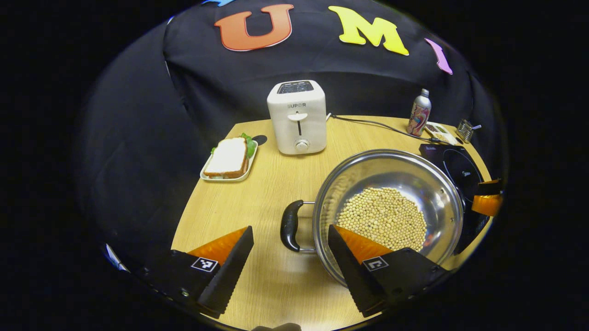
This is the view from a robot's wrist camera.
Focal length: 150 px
Q: Work out how far the beans @ (382, 216) is from the camera's viewpoint. Answer in inches. A rough figure will do. Spell it out.
A: Eight inches
Q: Work out how far the counter @ (257, 193) is from the camera's viewpoint. Answer in inches. A rough figure will do. Spell it out.
A: Twelve inches
Q: Work out how far the pot @ (390, 170) is from the camera's viewpoint. Answer in inches. A rough figure will do. Spell it out.
A: Nine inches
Q: Work out how far the surface at (271, 141) is from the camera's viewpoint. Answer in inches. A rough figure will do. Spell it out.
A: Sixteen inches
Q: Work out how far the surface at (225, 149) is from the camera's viewpoint. Answer in inches. A rough figure will do. Spell it out.
A: Fourteen inches
Q: Work out how far the surface at (393, 179) is from the camera's viewpoint. Answer in inches. A rough figure will do. Spell it out.
A: Ten inches
Q: Which of the surface at (215, 71) or the surface at (403, 230) is the shorter distance from the camera?
A: The surface at (403, 230)
